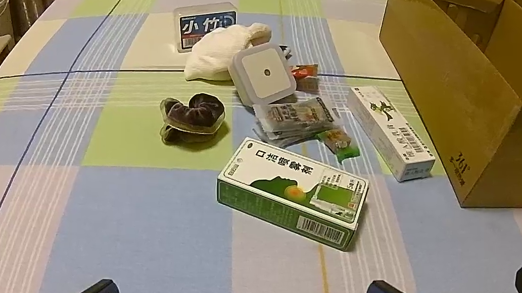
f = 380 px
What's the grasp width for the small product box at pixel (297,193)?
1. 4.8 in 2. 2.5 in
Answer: 2. 2.5 in
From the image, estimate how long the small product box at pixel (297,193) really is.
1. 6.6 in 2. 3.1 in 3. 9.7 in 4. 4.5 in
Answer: 4. 4.5 in
